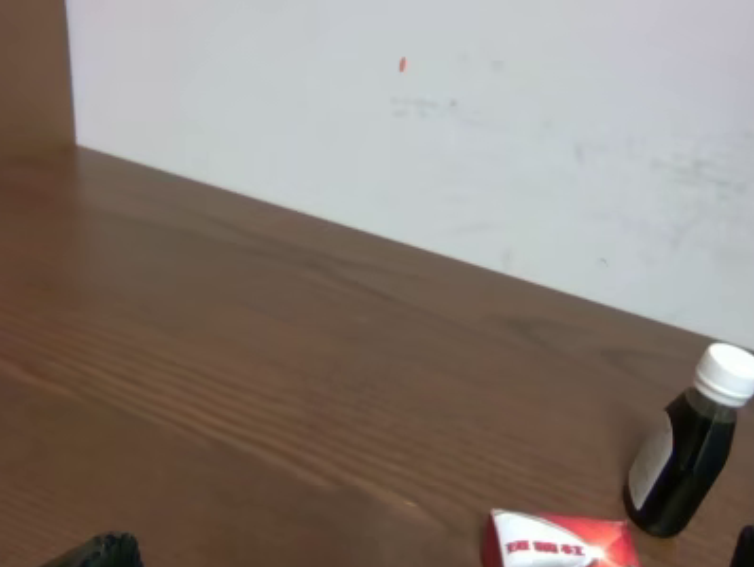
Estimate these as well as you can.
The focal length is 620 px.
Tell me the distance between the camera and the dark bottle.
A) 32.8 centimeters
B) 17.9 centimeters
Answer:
A)
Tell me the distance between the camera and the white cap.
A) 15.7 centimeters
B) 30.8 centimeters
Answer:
B)
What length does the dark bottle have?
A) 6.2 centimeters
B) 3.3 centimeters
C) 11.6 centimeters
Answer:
C)
